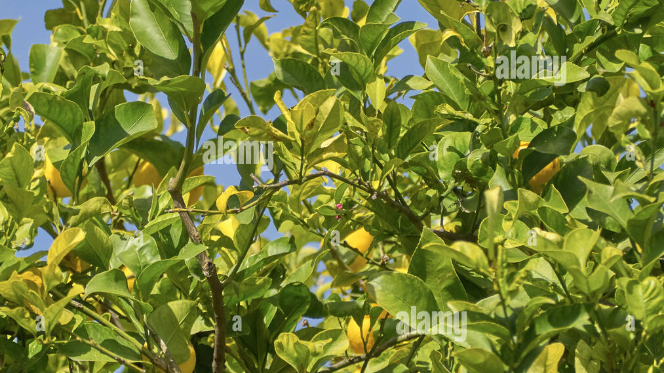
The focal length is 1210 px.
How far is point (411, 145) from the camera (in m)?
1.421
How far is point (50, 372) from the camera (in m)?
1.357
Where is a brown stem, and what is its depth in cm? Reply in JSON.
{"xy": [214, 291], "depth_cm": 130.9}
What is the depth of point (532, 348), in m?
1.184
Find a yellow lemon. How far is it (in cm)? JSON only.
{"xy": [542, 173], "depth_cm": 155.2}
